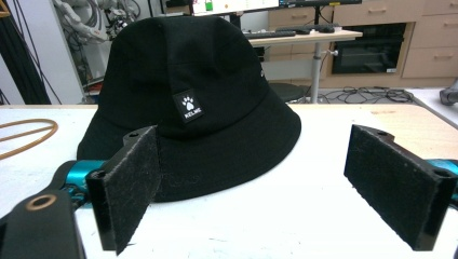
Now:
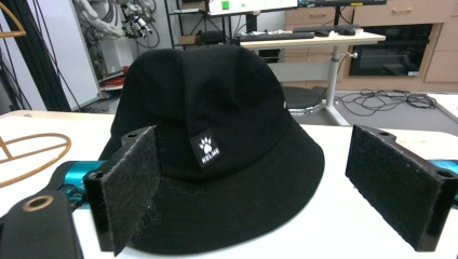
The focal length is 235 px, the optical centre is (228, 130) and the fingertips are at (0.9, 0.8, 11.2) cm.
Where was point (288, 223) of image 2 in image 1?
[268, 173]
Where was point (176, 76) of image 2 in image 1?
[158, 40]
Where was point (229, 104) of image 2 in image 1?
[209, 68]
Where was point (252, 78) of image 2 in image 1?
[230, 46]
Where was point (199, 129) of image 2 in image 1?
[182, 88]
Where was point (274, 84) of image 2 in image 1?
[251, 53]
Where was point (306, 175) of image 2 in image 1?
[284, 135]
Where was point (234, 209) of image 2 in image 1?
[217, 162]
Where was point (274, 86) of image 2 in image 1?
[251, 55]
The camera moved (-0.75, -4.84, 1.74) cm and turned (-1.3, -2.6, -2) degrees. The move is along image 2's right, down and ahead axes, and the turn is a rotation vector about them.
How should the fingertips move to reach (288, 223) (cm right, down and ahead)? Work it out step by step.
Match in image 1: (268, 173)
Lens distortion: small
Without the rotation = (268, 173) rotated by (1.3, 2.6, 2) degrees = (277, 169)
Disparity in y = 169 - 223 = -54 px
Pixels from centre = 169 - 130 = 39 px
Depth = (focal length × move down - pixels from centre × move ahead) / disparity = (235 × (-4.84) - 39 × 1.74) / (-54) = (-1137.4 - 67.86) / (-54) = -1205.26 / (-54) = 22.3 cm
Right of the camera ≈ 5.8 cm
Down from the camera ≈ 9.0 cm
From the fingertips = (right, down, depth) - fingertips = (5.8, 9.0, 22.3) - (0.9, 0.8, 11.2) = (4.9, 8.2, 11.1) cm
Between the fingers? no
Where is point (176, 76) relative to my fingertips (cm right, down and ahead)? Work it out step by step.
Match in image 1: (158, 40)
Lens distortion: small
Without the rotation = (158, 40) rotated by (1.3, 2.6, 2) degrees = (172, 33)
Disparity in y = 33 - 76 = -43 px
Pixels from centre = 33 - 130 = -97 px
Depth = (focal length × move down - pixels from centre × move ahead) / disparity = (235 × (-4.84) - (-97) × 1.74) / (-43) = (-1137.4 - (-168.78)) / (-43) = -968.62 / (-43) = 22.5 cm
Right of the camera = (x - centre x) × depth / focal length = (176 - 228) × 22.5 / 235 = -5.0 cm
Down from the camera = (y - centre y) × depth / focal length = (76 - 130) × 22.5 / 235 = -5.2 cm
From the fingertips = (right, down, depth) - fingertips = (-5.0, -5.2, 22.5) - (0.9, 0.8, 11.2) = (-5.9, -6.0, 11.3) cm
Between the fingers? no
